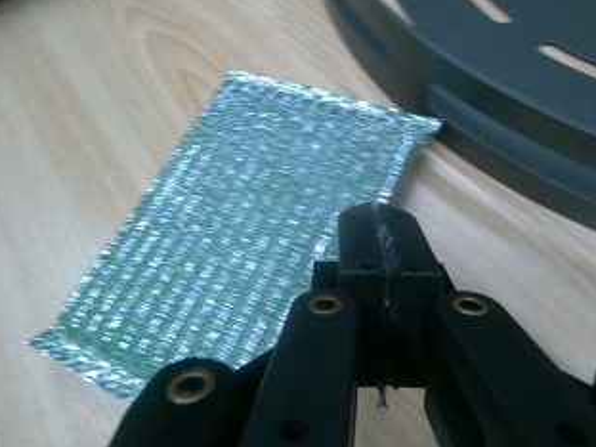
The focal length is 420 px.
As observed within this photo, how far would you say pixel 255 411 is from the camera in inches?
2.01

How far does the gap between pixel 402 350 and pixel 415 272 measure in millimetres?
16

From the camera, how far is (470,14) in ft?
0.63

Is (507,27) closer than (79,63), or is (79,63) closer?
(507,27)

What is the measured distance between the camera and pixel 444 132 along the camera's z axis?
156mm

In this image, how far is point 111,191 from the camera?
0.18 metres

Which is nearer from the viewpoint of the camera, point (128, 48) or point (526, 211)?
point (526, 211)

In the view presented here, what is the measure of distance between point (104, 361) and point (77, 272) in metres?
0.04

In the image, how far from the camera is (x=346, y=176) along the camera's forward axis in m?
0.16

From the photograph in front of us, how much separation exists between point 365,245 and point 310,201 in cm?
6.9

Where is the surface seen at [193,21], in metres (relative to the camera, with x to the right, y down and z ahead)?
(-0.054, -0.105, 0.221)

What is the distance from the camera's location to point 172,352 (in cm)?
13.7

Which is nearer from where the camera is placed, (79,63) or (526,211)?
(526,211)

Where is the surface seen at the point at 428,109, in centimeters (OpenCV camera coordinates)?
(5.0, -4.3, 15.5)

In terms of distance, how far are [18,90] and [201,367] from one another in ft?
0.71

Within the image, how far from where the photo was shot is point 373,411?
119 mm

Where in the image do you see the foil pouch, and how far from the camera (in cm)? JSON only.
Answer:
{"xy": [243, 241], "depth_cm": 15.3}

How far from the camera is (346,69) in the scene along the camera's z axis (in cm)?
18.8
